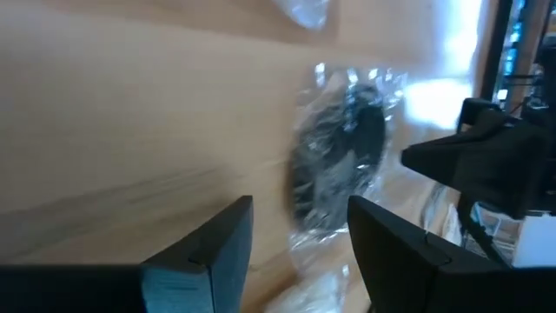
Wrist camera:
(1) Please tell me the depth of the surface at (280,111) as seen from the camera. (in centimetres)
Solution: 11.9
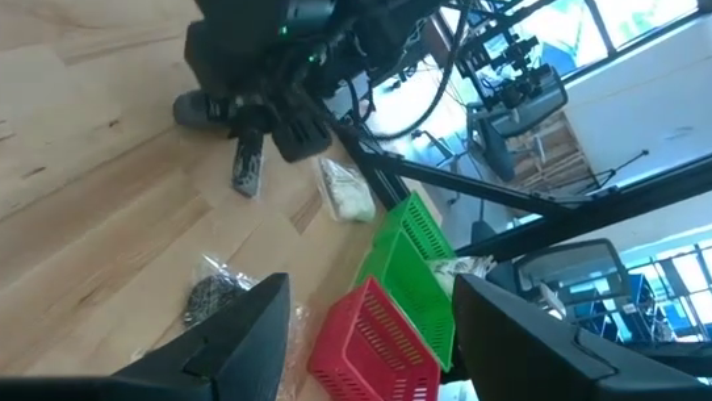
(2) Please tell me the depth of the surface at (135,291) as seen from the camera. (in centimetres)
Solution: 29.4
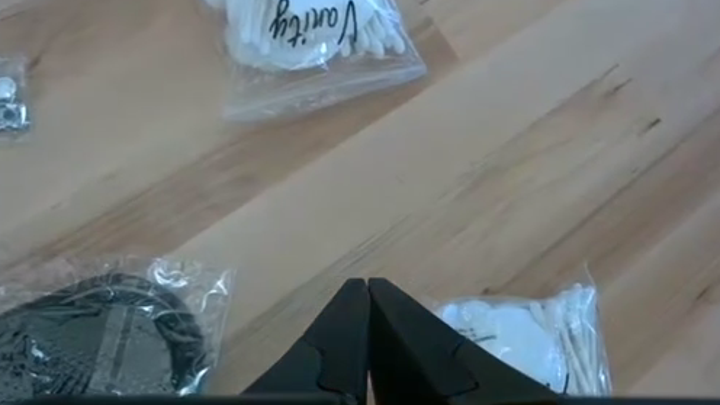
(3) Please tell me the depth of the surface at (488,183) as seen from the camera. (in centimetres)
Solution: 23.5
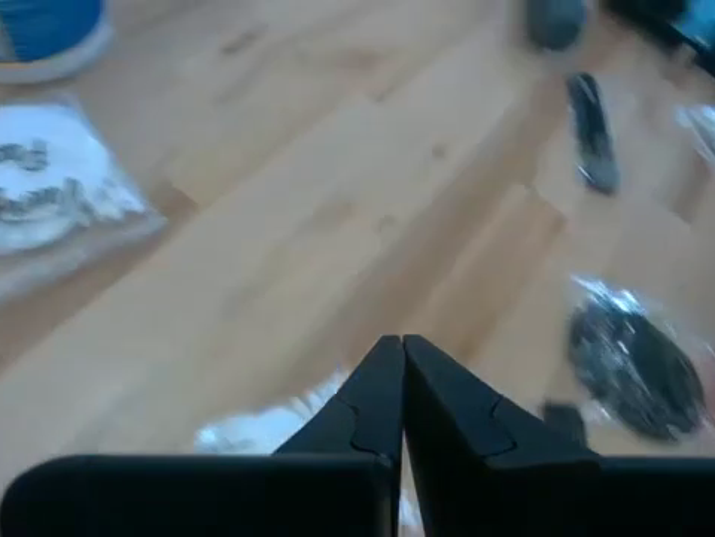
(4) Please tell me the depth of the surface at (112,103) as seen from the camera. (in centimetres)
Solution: 29.2
